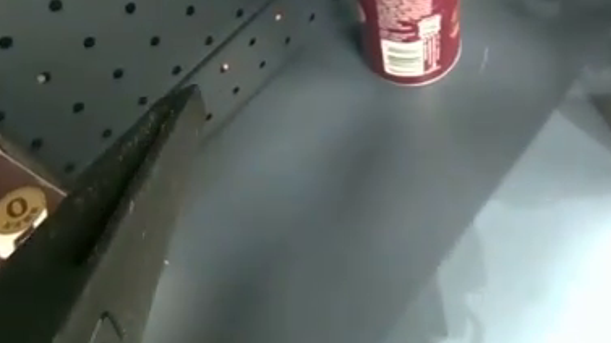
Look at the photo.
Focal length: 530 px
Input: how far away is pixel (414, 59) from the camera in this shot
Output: Maybe 31.2cm.
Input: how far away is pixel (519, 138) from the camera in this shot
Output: Maybe 31.6cm.
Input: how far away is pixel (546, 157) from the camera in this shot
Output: Maybe 30.7cm.
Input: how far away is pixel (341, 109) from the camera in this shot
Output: Maybe 33.5cm.
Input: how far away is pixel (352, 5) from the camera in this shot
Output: Maybe 36.9cm.
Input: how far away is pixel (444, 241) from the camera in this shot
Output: Maybe 29.0cm.
